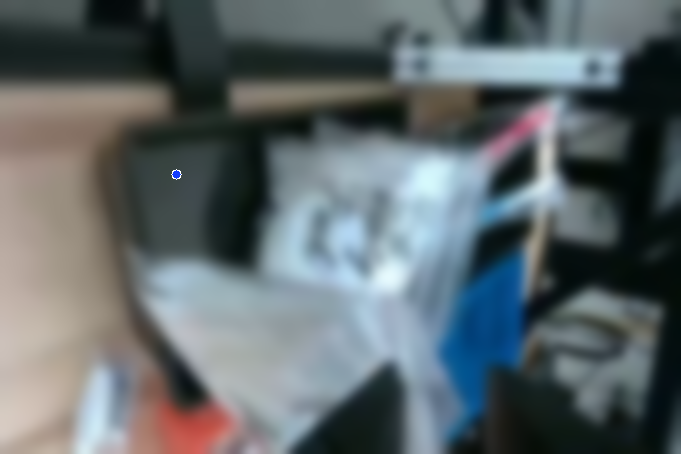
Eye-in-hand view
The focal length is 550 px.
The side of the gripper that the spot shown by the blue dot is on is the left.
